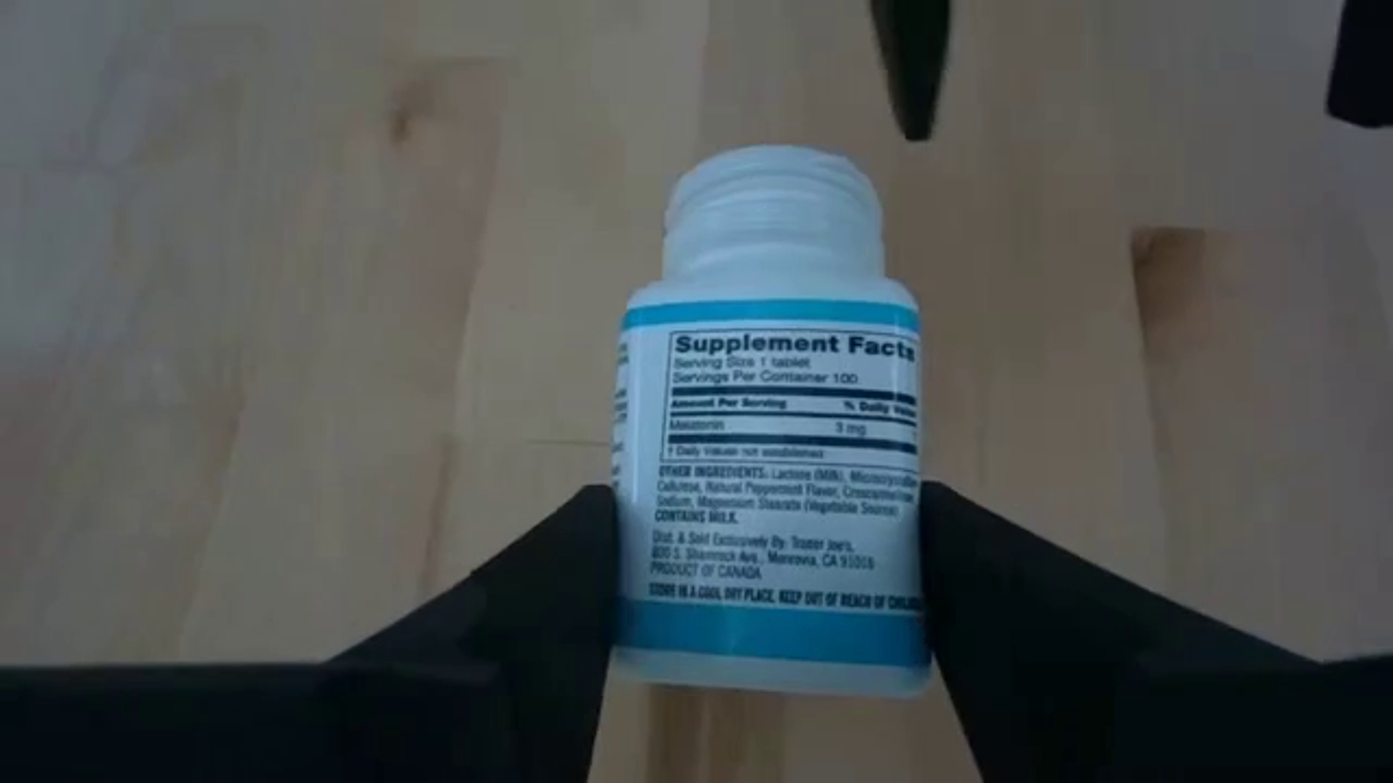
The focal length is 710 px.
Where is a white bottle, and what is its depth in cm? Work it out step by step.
Pixel: (767, 399)
Edges: (761, 146), (773, 688)
Apparent size = √((773 - 761)² + (688 - 146)²) = 542 px
True size ≈ 8.3 cm
Distance = focal length × true size / apparent size = 710 × 8.3 / 542 = 10.9 cm
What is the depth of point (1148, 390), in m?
0.13
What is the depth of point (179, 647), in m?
0.13
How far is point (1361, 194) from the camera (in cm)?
14.2
